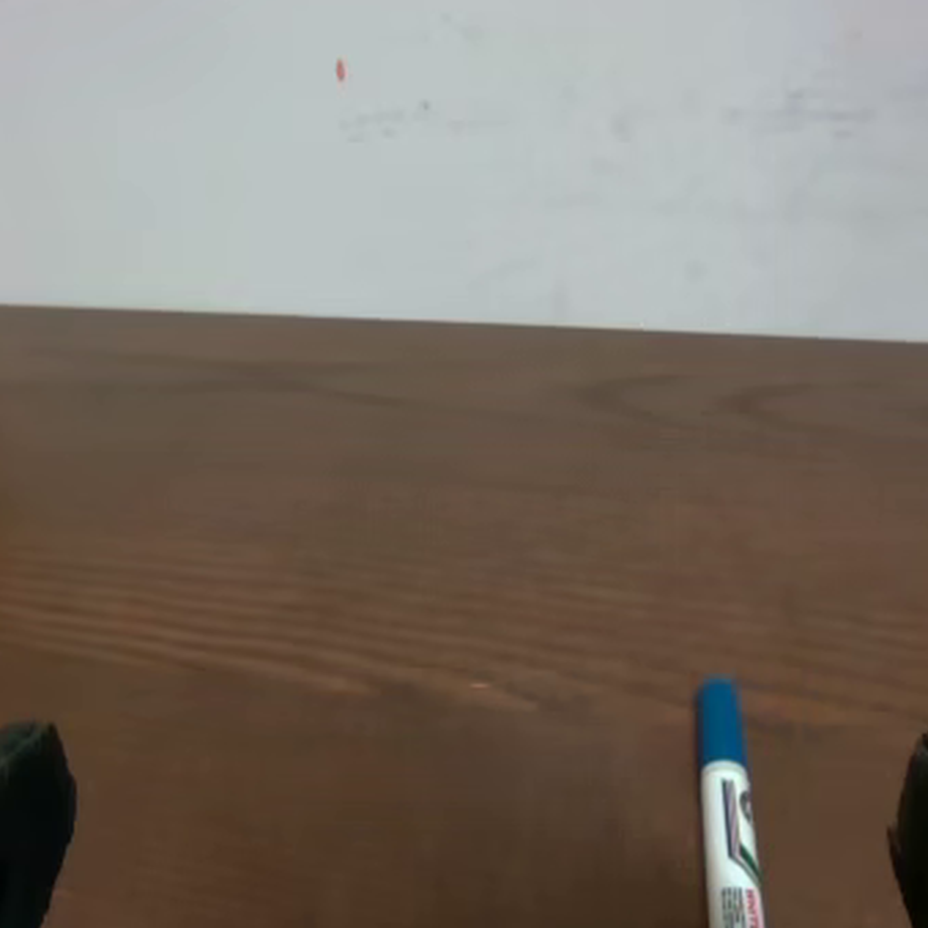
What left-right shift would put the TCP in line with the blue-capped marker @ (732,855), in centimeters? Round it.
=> right: 7
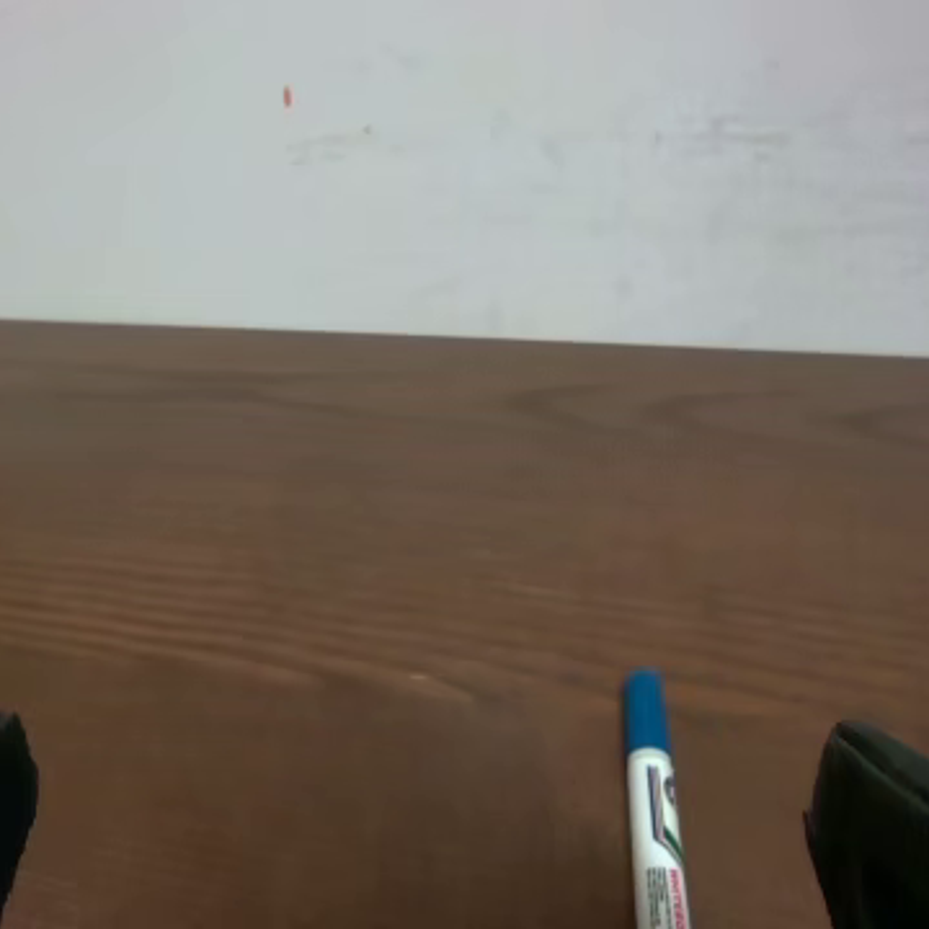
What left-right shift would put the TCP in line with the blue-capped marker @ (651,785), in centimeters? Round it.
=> right: 8
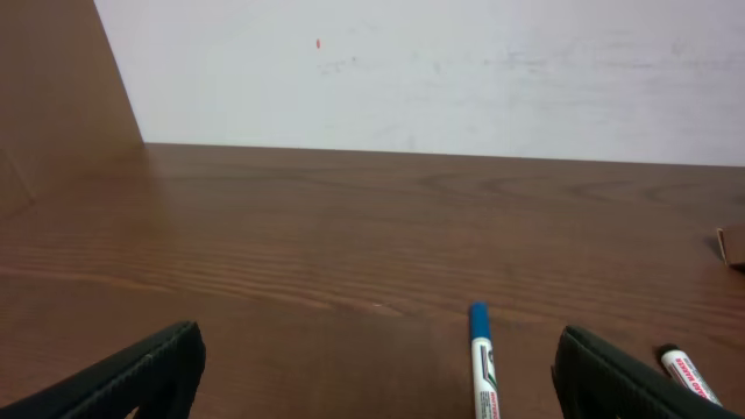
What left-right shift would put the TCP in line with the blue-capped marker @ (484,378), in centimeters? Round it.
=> right: 7
